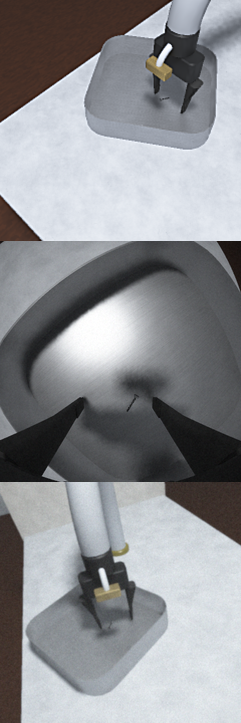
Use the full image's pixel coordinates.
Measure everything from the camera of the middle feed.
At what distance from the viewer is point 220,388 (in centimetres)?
16.2

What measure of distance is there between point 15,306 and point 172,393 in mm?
285

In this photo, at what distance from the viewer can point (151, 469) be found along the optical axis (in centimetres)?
16.8

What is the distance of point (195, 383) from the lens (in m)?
0.159

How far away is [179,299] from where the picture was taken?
0.498 ft

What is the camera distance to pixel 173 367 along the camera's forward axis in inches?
6.19

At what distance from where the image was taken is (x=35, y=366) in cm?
15.3

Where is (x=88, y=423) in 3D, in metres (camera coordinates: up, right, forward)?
(-0.087, -0.045, 0.159)

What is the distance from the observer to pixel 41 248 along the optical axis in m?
0.141

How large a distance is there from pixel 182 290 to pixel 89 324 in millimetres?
142

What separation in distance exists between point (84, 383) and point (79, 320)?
0.266ft

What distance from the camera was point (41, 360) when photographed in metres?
0.153

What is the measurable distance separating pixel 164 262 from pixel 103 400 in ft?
0.715

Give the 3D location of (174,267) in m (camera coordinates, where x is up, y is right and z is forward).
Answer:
(0.147, 0.085, 0.148)
